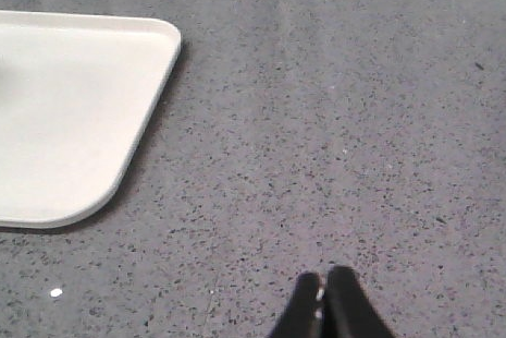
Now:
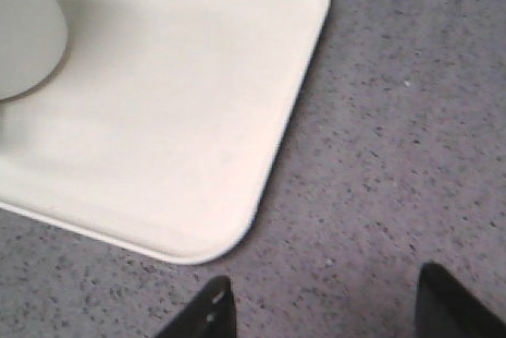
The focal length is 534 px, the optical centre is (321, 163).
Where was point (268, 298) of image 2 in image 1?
[138, 243]
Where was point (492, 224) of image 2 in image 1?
[338, 160]
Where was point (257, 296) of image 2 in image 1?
[127, 243]
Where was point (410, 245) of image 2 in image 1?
[269, 186]
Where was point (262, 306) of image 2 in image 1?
[133, 250]
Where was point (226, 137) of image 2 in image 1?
[96, 139]
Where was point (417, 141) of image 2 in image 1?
[267, 118]
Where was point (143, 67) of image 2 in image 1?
[19, 105]
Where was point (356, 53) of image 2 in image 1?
[210, 73]
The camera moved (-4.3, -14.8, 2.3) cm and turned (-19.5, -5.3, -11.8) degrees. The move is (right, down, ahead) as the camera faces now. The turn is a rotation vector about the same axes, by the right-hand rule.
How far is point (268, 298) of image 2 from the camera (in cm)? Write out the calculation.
In image 1: (138, 243)
Lens distortion: small
With the camera's turn undone = (138, 243) rotated by (19.5, 5.3, 11.8) degrees = (195, 27)
Shift in y = 27 − 298 = -271 px
Pixels from centre = 27 − 163 = -136 px
Depth = (focal length × move down − pixels from centre × move ahead) ÷ shift = (534 × (-14.8) − (-136) × 2.3) ÷ (-271) = (-7903.2 − (-312.8)) ÷ (-271) = -7590.4 ÷ (-271) = 28.0 cm
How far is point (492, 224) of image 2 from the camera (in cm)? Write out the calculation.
In image 1: (338, 160)
Lens distortion: small
With the camera's turn undone = (338, 160) rotated by (19.5, 5.3, 11.8) degrees = (410, -20)
Shift in y = -20 − 224 = -244 px
Pixels from centre = -20 − 163 = -183 px
Depth = (focal length × move down − pixels from centre × move ahead) ÷ shift = (534 × (-14.8) − (-183) × 2.3) ÷ (-244) = (-7903.2 − (-420.9)) ÷ (-244) = -7482.3 ÷ (-244) = 30.7 cm
